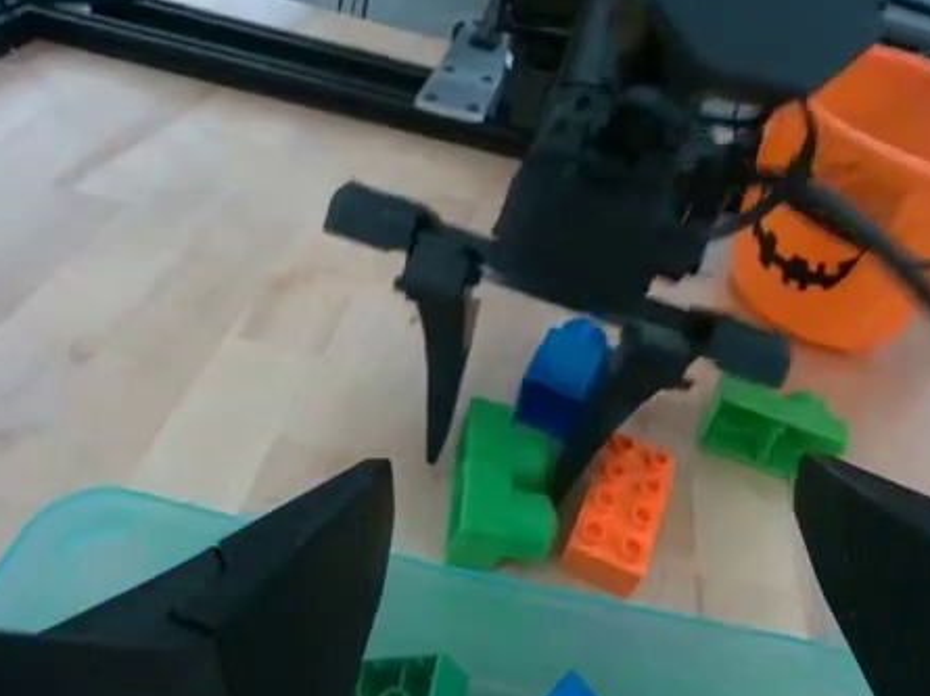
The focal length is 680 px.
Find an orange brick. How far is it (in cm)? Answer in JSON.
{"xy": [613, 538], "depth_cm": 26.6}
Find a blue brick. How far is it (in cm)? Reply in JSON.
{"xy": [567, 366], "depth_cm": 28.2}
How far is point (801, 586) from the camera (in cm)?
28.9
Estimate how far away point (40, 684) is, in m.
0.041
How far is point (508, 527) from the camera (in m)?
0.250
